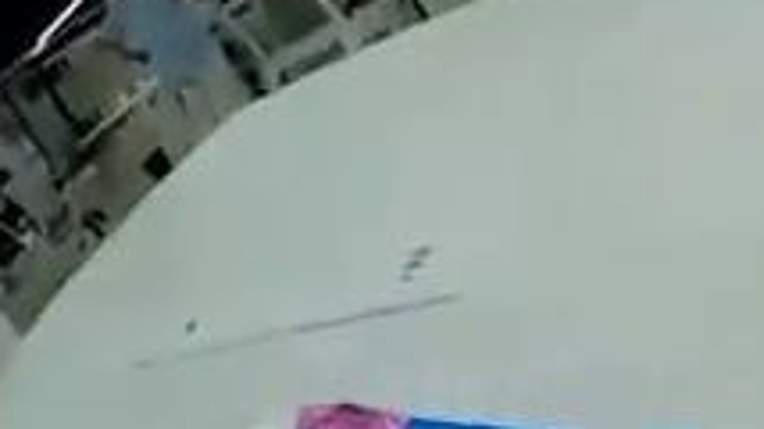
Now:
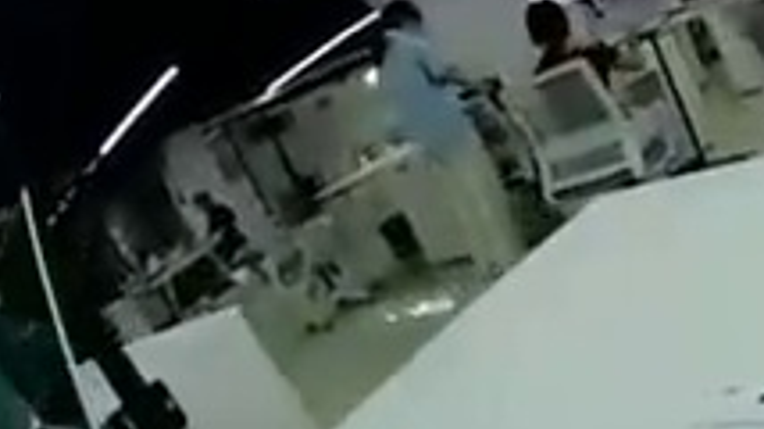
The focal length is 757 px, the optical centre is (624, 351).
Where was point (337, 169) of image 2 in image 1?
[104, 111]
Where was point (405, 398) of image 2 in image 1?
[19, 363]
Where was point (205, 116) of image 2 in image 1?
out of view
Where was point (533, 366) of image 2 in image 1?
[95, 314]
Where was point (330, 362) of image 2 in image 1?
hidden
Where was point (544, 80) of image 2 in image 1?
out of view
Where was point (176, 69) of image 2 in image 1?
out of view
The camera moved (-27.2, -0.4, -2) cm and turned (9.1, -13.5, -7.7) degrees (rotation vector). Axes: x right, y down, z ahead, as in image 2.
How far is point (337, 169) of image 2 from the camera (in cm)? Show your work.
Same point in image 1: (104, 111)
Lens distortion: too large to triangulate
Depth by eye ≈ 490.7 cm
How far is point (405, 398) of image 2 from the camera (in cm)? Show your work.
Same point in image 1: (19, 363)
Lens distortion: too large to triangulate
Depth by eye ≈ 80.0 cm
